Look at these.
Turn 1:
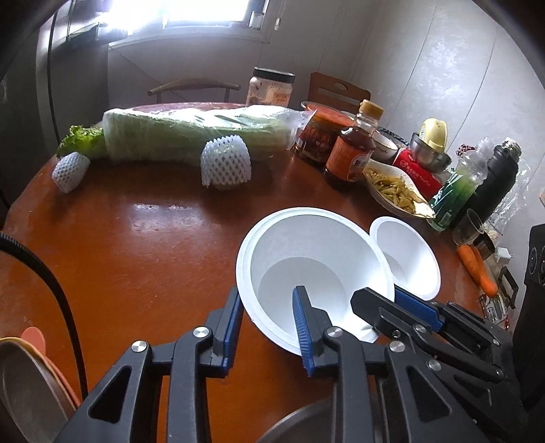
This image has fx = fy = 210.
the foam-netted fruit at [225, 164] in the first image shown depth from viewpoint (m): 0.221
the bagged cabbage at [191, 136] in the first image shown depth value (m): 0.229
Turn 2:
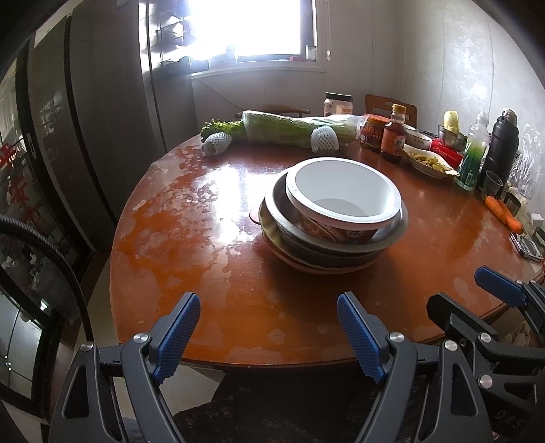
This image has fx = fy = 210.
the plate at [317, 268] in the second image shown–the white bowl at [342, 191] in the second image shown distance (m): 0.096
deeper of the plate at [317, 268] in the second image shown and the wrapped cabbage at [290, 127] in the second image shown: wrapped cabbage
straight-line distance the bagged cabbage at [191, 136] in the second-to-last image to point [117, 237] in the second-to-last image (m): 0.150
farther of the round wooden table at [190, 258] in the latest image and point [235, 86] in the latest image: point [235, 86] in the latest image
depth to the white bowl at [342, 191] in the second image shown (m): 0.221
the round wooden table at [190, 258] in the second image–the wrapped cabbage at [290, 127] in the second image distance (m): 0.376
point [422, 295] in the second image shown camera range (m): 0.183
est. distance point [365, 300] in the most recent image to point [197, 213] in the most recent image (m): 0.249
